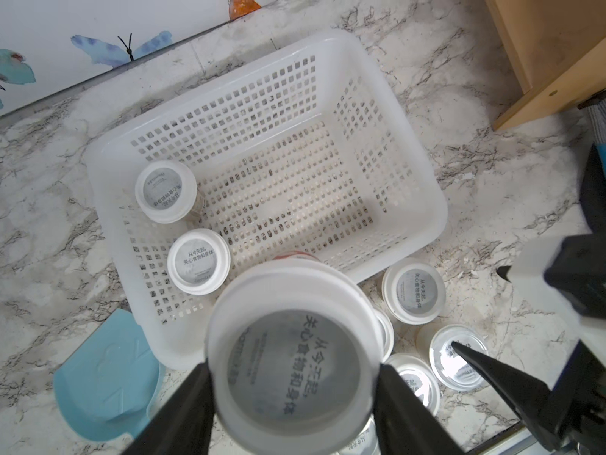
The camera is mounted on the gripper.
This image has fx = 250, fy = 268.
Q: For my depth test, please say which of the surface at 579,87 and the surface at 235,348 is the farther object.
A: the surface at 579,87
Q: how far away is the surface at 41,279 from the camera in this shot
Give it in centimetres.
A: 35.2 centimeters
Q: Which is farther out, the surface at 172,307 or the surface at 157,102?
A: the surface at 157,102
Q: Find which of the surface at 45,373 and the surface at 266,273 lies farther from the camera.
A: the surface at 45,373
